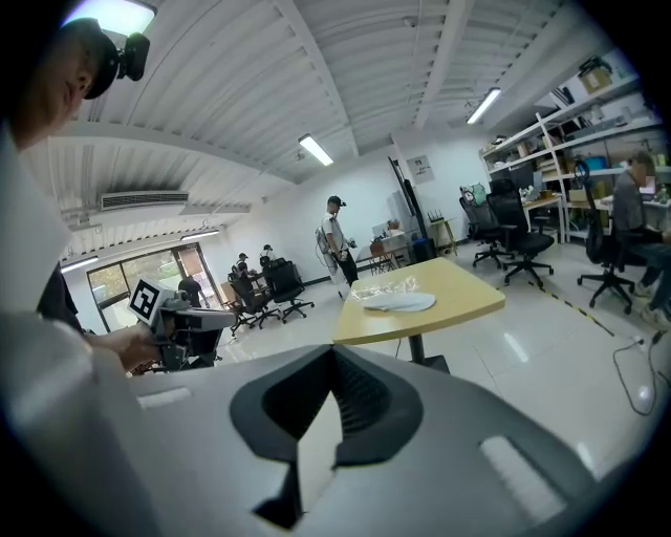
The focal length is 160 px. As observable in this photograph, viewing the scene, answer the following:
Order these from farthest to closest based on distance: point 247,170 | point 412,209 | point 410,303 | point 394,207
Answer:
point 394,207, point 247,170, point 412,209, point 410,303

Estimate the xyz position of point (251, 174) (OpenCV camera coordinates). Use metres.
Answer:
(-1.731, -1.894, 2.827)

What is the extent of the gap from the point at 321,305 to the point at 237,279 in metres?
1.616

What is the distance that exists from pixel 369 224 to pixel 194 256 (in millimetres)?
5463

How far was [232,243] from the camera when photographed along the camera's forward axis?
495.9cm

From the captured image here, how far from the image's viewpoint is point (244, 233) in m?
4.722

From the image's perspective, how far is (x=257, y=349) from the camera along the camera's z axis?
2.039 m

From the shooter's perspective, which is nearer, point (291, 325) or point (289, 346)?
point (289, 346)

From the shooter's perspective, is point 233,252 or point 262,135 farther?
point 233,252

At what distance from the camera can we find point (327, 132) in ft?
7.786

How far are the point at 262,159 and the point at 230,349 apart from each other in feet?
11.330

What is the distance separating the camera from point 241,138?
1.751 metres

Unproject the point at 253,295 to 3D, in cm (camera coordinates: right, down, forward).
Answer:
(-151.8, 56.5, 276.4)

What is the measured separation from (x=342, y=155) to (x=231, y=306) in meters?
4.363

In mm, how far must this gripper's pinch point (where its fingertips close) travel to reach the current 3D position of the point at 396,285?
757

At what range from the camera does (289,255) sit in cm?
446.7

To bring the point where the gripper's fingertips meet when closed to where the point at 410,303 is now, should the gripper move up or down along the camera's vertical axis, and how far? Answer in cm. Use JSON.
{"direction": "down", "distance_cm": 8.6}

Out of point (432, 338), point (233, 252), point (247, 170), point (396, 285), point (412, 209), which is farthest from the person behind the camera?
point (233, 252)

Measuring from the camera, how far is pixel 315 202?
3.938 m

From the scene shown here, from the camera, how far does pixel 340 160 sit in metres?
3.528

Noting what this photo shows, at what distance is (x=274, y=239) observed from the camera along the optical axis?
4.483 meters

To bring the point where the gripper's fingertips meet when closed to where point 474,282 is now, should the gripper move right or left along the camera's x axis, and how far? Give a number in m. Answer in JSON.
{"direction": "right", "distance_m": 0.561}

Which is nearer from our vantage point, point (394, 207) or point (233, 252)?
point (394, 207)

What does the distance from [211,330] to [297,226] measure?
165.78 inches

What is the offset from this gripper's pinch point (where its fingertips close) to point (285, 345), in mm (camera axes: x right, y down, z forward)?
(-649, 1041, 1863)

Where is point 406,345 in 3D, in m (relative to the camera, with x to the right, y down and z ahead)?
(0.654, 0.728, 1.272)

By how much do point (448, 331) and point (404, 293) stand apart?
1007mm
